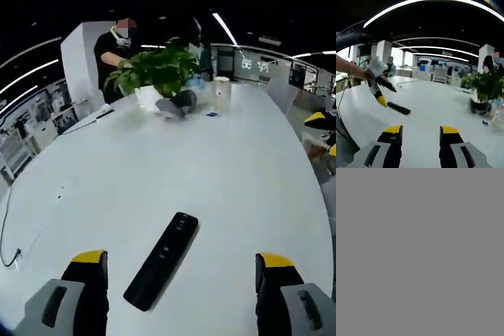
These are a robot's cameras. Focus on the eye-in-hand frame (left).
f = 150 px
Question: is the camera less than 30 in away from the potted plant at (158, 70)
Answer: yes

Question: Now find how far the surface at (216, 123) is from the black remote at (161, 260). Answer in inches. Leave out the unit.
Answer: 17.1

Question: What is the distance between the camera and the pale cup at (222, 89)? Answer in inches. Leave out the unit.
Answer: 18.9

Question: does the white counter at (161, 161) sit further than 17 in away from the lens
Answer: no

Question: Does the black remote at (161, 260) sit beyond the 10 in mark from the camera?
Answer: no

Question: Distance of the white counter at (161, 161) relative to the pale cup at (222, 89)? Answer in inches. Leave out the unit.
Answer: 15.1

